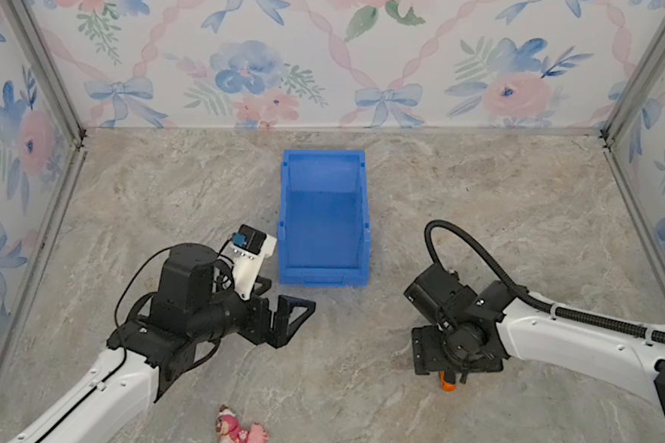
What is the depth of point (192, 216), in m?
1.085
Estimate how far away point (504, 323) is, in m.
0.610
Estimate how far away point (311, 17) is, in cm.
105.2
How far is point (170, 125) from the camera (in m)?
1.252
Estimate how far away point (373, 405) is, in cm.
86.6
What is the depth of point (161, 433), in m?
0.840
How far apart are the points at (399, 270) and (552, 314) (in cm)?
43.7
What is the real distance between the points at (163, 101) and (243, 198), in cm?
29.0
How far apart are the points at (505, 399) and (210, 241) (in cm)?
57.0
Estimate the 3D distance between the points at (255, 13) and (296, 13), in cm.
7.5
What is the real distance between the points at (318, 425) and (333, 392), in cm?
5.5
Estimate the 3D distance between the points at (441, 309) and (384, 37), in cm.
58.4
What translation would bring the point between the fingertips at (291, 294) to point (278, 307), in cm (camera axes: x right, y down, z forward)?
-1.3, 0.0, -9.1
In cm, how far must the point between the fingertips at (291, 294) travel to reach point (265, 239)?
12.3
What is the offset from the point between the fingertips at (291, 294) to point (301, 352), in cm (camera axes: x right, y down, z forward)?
1.3, 11.2, 9.3
